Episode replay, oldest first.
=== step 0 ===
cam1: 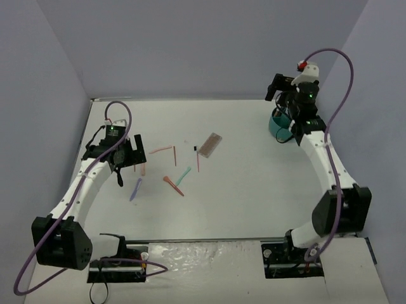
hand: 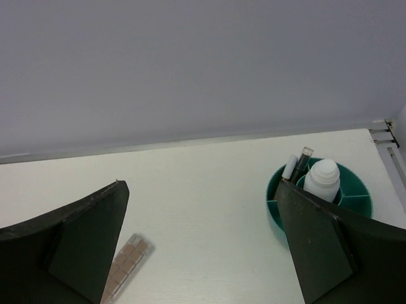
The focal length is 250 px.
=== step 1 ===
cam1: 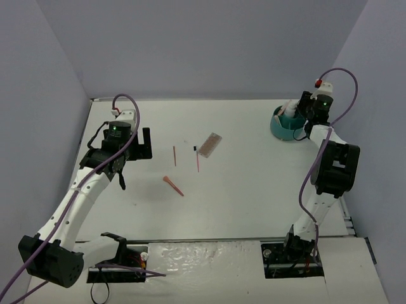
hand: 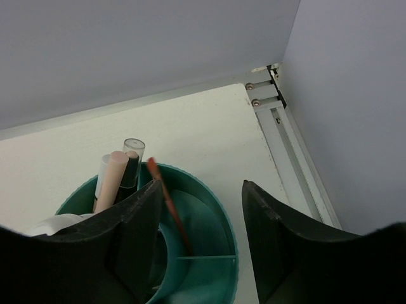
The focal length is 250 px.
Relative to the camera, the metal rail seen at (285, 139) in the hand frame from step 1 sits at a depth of 329 mm.
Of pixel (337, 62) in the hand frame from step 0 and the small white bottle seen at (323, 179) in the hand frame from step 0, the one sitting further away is pixel (337, 62) in the hand frame from step 0.
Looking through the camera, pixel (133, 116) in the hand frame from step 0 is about 583 mm away.
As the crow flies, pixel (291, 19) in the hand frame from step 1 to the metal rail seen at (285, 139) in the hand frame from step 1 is 151 mm.
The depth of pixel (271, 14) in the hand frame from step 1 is 296 mm.
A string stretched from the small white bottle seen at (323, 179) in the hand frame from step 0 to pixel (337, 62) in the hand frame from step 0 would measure 247 mm.
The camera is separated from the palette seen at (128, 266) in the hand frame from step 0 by 461 mm.
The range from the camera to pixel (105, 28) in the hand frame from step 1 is 267 mm.
